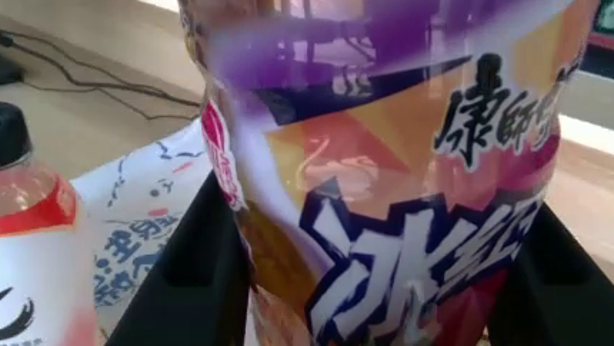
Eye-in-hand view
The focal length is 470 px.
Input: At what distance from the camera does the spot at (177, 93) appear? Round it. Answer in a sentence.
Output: The depth is 27 inches.
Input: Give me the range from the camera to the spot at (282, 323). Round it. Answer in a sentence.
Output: The camera is 4 inches from the spot at (282, 323).
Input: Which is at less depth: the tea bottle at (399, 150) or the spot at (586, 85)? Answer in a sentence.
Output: Pretty sure it's the tea bottle at (399, 150).
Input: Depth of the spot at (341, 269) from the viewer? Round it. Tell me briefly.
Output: Approximately 3 inches.
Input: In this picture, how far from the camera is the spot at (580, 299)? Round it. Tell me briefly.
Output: Roughly 3 inches from the viewpoint.
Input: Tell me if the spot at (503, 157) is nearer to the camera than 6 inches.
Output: Yes.
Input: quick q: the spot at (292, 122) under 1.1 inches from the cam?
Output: No.
